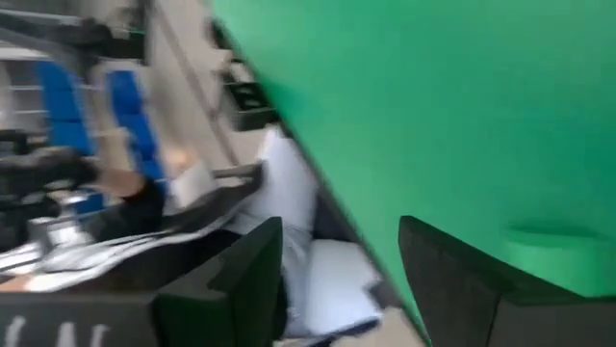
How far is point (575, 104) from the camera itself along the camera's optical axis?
129 mm

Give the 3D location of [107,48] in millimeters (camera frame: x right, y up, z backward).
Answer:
(-385, 240, -586)

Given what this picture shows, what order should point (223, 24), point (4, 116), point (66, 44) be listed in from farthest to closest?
1. point (4, 116)
2. point (66, 44)
3. point (223, 24)

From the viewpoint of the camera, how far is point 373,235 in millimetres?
233

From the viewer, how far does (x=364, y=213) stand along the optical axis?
0.778 ft

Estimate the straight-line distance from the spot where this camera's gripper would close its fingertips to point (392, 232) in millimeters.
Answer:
123

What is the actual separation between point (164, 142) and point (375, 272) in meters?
3.625

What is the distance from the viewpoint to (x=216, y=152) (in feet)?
8.229

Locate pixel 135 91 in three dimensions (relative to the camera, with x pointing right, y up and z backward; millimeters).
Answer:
(-1766, 850, -3126)

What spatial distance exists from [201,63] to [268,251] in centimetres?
259.3

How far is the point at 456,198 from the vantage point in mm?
179

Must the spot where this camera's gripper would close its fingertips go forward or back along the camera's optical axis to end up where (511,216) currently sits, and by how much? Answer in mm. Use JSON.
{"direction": "forward", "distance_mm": 48}

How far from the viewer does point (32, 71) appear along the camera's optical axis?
9.926 feet

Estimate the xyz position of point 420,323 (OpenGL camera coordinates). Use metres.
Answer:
(0.076, -0.102, -0.213)

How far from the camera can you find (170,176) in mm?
2993

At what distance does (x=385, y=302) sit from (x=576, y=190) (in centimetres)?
14.9

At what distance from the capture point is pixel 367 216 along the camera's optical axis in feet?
0.772

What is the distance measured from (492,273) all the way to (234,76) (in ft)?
1.025

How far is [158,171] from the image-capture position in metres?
2.980

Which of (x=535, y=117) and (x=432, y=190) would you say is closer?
(x=535, y=117)

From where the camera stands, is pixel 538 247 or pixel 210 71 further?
pixel 210 71

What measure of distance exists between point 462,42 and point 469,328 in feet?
0.477

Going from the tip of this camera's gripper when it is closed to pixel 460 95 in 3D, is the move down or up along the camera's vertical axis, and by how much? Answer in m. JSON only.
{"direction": "up", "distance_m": 0.061}

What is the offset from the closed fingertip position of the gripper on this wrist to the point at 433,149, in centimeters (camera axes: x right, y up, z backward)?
(6.3, 3.3, -7.5)

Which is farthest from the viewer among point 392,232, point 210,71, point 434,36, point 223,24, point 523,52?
point 210,71

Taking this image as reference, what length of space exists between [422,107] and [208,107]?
7.988ft

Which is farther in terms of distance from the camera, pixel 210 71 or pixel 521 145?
pixel 210 71
